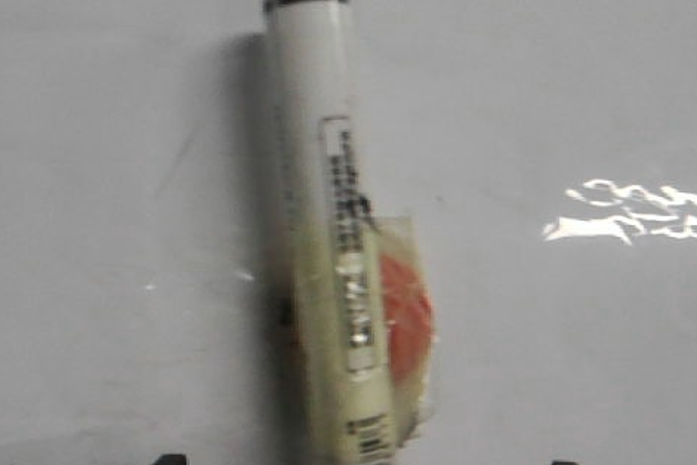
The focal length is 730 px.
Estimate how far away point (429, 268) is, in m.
0.16
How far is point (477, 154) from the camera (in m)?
0.16
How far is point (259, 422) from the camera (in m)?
0.15
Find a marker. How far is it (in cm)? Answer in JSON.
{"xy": [336, 268], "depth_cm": 12.9}
